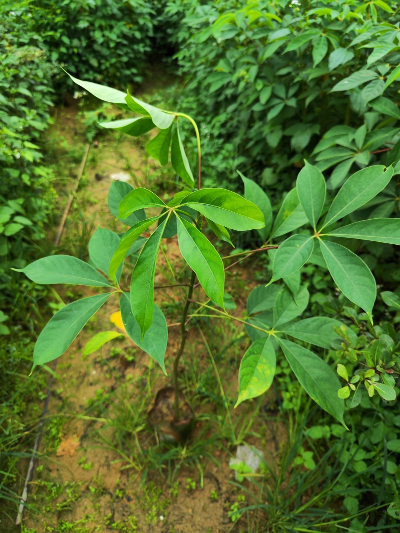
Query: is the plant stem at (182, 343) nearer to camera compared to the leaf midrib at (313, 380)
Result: Nope.
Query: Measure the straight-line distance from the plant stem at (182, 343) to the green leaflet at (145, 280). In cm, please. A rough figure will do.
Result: 24 cm.
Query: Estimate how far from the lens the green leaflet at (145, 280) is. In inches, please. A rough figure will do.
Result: 15 in.
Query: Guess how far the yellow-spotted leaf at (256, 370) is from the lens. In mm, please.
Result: 452 mm.
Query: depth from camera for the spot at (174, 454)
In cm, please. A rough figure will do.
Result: 77 cm.
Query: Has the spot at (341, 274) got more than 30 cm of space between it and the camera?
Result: Yep.
